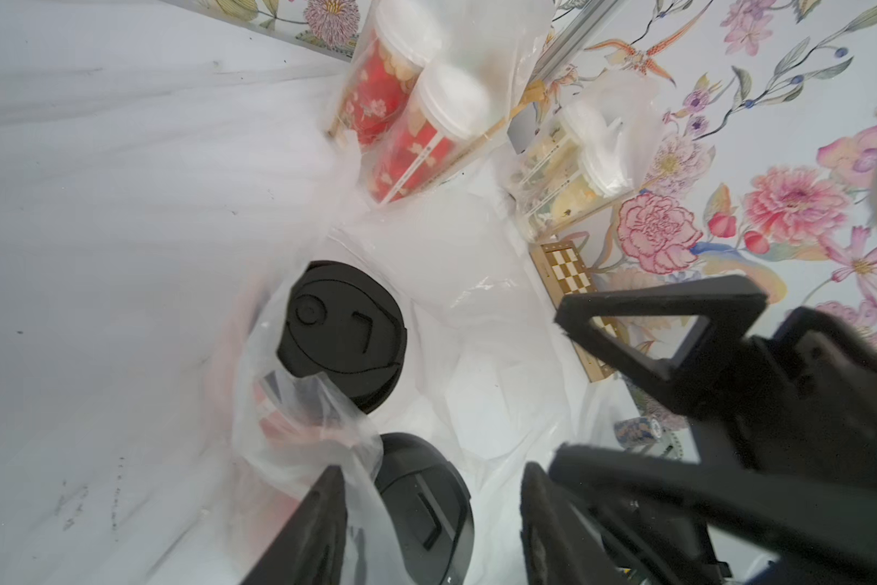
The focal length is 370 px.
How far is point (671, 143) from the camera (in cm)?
67.6
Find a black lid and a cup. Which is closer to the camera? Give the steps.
Black lid: pixel (344, 337), depth: about 17.9 cm
Cup: pixel (446, 118), depth: about 37.4 cm
Depths: 17.9 < 37.4
Closer to the camera: black lid
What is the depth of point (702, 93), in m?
0.635
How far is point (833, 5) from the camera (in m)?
0.517
